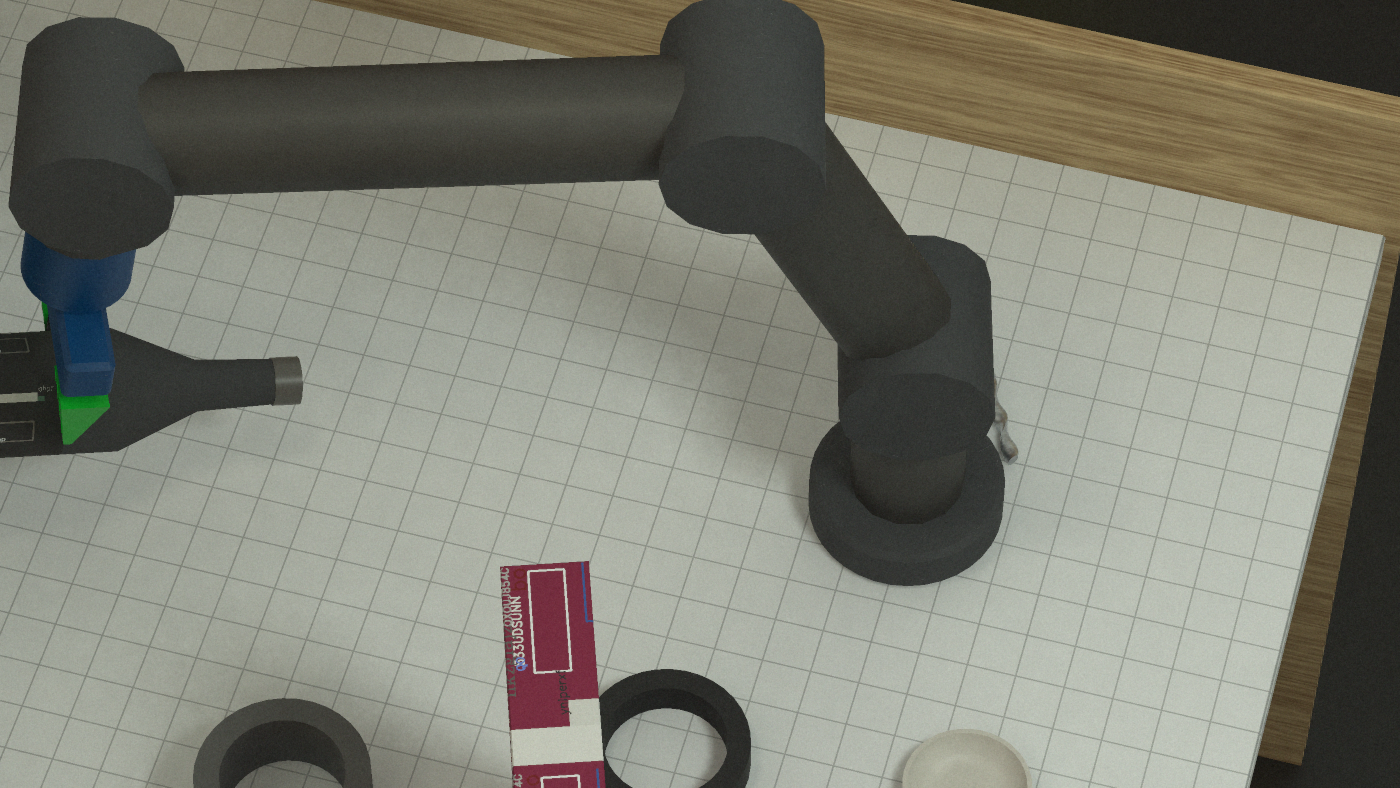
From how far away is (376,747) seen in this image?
3175 millimetres

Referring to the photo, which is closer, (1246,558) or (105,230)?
(105,230)

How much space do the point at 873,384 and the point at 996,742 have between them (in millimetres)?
247

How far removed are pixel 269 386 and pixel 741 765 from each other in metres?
0.375

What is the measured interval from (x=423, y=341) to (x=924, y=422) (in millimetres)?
399

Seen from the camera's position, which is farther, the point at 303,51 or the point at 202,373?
the point at 303,51

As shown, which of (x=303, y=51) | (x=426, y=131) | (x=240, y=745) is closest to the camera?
(x=426, y=131)

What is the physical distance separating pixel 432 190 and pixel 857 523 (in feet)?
1.303

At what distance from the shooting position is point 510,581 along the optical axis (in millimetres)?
2892

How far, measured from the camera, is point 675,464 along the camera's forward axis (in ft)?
10.806

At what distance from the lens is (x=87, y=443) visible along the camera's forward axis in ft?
10.359

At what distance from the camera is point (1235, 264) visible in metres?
3.383

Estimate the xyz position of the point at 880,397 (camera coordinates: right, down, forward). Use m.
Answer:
(0.108, 0.002, 3.085)

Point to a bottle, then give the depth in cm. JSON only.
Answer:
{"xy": [134, 395], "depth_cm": 315.1}

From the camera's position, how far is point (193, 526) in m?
3.267

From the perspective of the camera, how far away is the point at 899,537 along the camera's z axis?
3221 millimetres

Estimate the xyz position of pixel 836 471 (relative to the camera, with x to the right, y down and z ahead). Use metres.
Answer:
(0.086, 0.049, 3.249)

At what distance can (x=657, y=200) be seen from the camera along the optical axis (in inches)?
134.34
